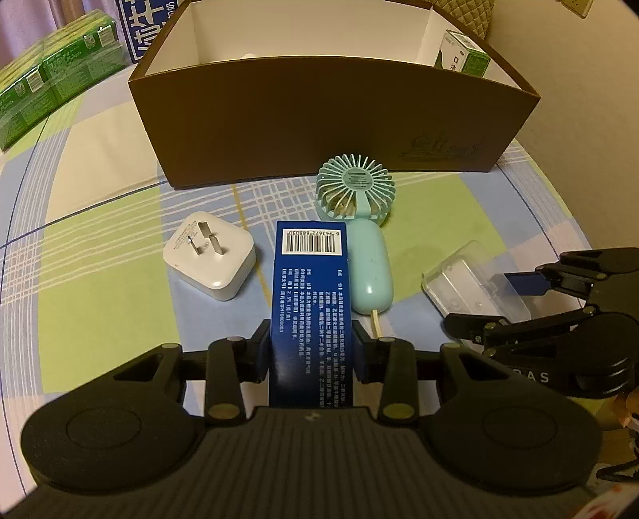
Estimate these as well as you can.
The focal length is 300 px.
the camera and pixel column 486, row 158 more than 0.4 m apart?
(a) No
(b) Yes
(a)

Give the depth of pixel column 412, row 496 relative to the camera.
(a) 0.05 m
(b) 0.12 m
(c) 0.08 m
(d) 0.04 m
(d)

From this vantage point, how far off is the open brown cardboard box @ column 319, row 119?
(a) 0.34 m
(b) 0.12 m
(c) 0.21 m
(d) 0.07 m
(c)

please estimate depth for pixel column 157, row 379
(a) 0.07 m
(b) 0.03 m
(a)

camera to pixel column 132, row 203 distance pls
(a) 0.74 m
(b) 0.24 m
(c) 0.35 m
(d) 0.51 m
(b)

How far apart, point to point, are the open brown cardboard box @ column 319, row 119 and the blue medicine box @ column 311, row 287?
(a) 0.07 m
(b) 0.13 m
(b)

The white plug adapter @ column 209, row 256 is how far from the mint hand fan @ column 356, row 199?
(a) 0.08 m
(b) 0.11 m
(b)

